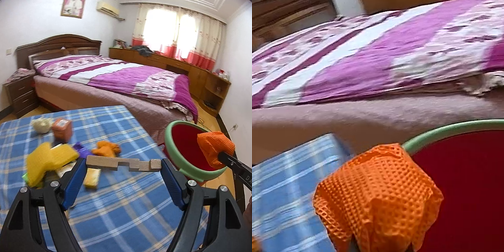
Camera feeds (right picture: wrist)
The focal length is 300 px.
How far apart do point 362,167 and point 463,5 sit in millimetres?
1836

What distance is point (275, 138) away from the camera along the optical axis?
1171 millimetres

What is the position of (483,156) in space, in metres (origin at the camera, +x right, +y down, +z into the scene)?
(0.134, 0.036, 0.353)

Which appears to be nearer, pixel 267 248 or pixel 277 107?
pixel 267 248

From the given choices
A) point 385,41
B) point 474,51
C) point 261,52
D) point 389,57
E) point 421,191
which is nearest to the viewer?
point 421,191

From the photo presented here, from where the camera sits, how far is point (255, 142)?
4.269 ft

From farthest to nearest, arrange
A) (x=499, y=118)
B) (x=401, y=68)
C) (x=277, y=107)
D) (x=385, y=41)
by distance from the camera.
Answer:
(x=385, y=41)
(x=277, y=107)
(x=401, y=68)
(x=499, y=118)

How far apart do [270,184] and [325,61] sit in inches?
44.00

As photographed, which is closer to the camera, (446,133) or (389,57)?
(446,133)

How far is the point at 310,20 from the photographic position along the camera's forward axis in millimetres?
2722

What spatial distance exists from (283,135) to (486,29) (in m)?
0.87

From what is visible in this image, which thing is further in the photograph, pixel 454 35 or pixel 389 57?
pixel 454 35

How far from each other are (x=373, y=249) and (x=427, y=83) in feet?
2.26

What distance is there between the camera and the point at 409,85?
0.79 metres

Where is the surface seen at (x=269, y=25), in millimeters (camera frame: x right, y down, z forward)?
(-961, -928, 2400)

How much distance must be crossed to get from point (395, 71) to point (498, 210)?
556mm

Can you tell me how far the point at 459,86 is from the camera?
2.310 ft

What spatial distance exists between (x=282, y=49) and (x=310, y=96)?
50.36 inches

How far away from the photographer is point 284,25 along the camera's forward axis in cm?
249.5

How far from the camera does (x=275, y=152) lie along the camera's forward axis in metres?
1.24

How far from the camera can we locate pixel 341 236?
10.8 centimetres

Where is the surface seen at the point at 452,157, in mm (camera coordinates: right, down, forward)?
(93, 39, 355)

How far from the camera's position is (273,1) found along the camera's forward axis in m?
2.42
